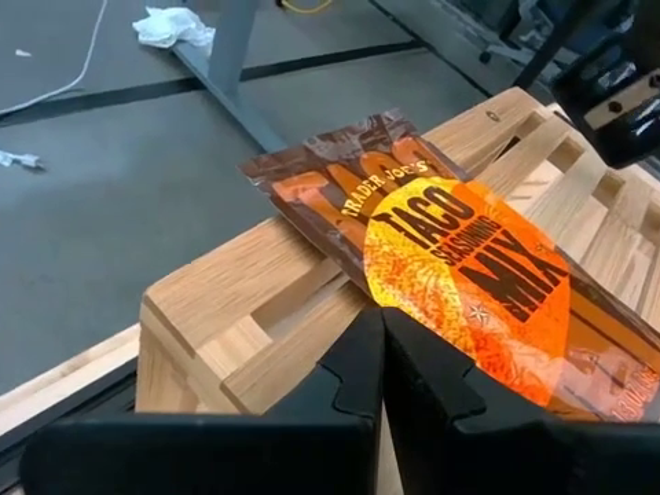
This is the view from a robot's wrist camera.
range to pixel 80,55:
1.53 meters.
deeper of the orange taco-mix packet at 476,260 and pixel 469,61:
Pixel 469,61.
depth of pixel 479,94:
2.56 meters.
